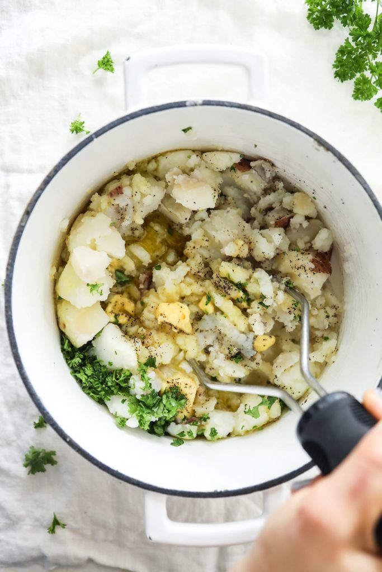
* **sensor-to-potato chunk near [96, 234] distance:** 59.9 centimeters
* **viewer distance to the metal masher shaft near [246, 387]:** 61.8 centimeters
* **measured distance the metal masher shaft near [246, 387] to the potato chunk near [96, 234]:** 15.2 centimeters
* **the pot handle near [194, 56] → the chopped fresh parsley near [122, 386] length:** 23.2 centimeters
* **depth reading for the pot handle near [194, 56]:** 55.8 centimeters
